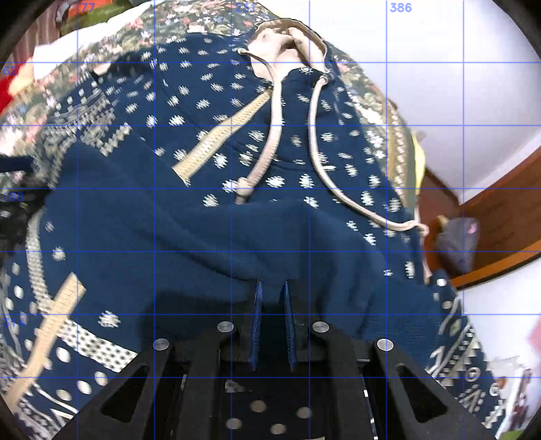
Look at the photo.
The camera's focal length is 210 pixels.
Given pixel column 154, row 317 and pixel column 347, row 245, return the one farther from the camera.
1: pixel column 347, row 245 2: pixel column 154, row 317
1
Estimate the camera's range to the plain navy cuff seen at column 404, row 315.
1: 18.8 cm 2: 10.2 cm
2
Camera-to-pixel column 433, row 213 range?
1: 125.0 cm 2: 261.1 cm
1
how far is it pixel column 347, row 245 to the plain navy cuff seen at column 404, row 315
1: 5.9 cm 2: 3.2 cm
1
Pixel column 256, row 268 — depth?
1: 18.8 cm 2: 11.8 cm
2
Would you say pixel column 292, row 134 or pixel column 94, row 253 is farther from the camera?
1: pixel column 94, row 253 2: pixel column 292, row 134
2
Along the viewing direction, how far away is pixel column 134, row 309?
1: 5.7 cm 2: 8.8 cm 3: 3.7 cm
2
